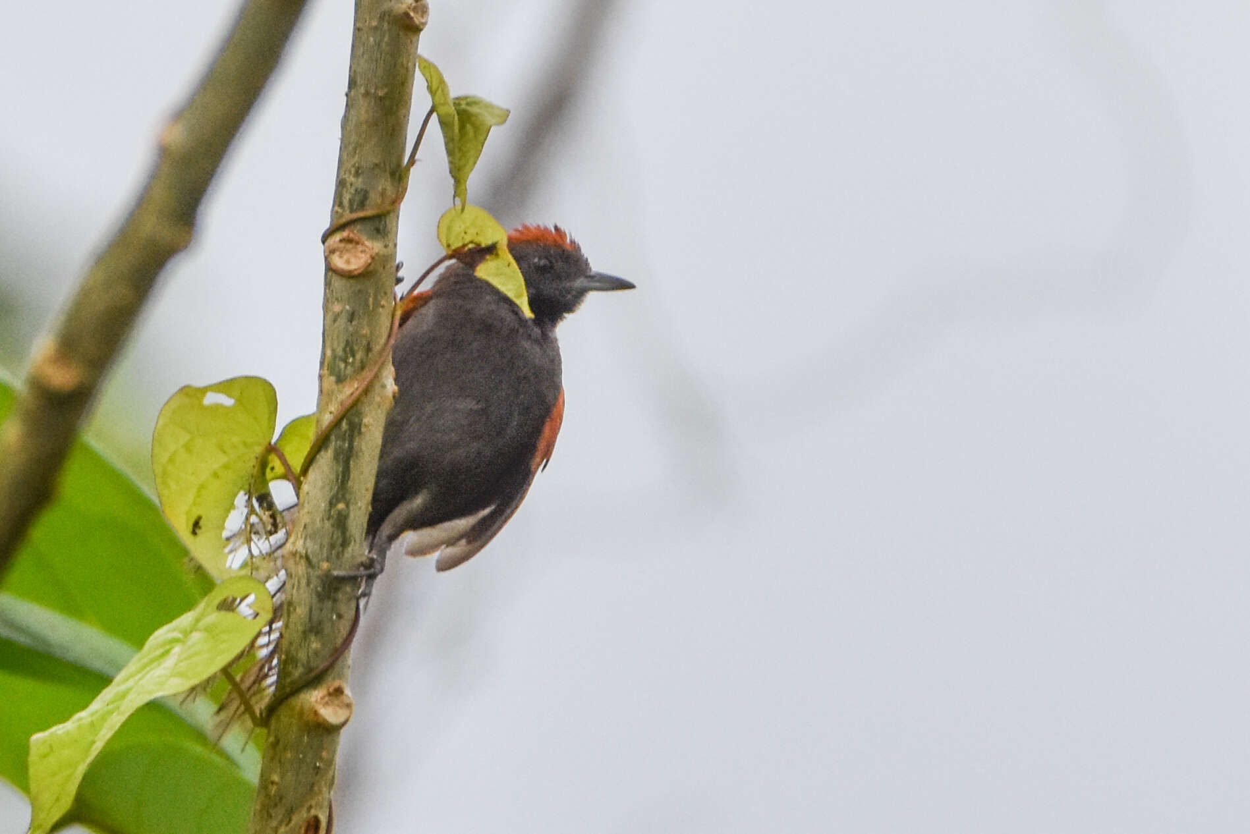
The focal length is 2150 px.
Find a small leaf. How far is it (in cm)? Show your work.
Pixel: (210, 459)
Endpoints: (193, 554), (230, 379)
Apparent span = √((230 - 193)² + (554 - 379)²) = 179 px
Actual span ≈ 4.4 cm
Depth = focal length · actual span / apparent span = 2150 · 4.4 / 179 = 52.8 cm
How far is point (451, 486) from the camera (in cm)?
70.7
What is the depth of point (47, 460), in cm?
39.3
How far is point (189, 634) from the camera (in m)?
0.496
